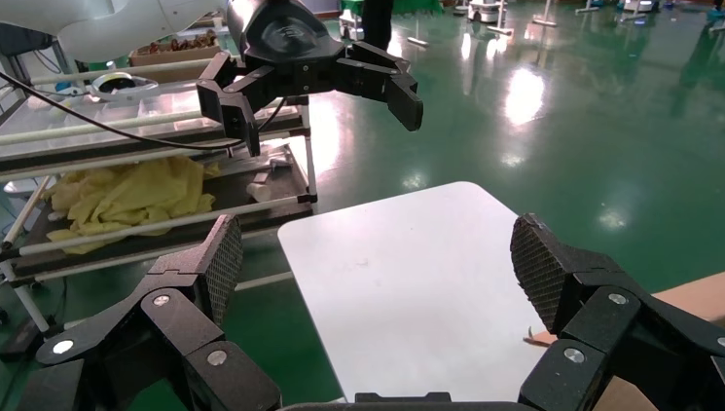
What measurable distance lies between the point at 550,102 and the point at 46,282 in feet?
11.60

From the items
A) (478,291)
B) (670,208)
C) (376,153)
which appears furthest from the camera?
(376,153)

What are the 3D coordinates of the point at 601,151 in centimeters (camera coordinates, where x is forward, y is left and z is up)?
(274.9, -152.6, 34.5)

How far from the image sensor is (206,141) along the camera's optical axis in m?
1.29

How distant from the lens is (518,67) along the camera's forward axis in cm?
420.3

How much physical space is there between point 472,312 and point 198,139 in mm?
931

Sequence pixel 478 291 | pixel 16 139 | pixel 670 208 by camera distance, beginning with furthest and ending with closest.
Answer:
pixel 670 208 > pixel 16 139 > pixel 478 291

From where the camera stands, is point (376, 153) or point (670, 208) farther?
point (376, 153)

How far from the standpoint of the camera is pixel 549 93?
3615 millimetres

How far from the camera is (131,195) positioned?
54.08 inches

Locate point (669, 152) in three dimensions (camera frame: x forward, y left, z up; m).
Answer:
(2.733, -1.938, 0.336)

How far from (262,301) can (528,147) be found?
200.9 centimetres

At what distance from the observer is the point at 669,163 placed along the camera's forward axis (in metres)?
2.61

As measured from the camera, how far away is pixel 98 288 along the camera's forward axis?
1795 millimetres

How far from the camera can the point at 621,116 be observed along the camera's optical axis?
3.20 m

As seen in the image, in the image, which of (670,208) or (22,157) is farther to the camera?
(670,208)

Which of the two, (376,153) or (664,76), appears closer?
(376,153)

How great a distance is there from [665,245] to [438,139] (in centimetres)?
143.5

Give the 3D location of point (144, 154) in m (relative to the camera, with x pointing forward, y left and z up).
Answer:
(1.250, 0.657, 0.154)

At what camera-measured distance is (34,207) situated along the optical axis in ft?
5.07

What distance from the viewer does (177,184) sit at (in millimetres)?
1468

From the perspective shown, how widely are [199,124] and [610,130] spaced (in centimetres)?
284.7

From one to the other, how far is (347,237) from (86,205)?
36.51 inches
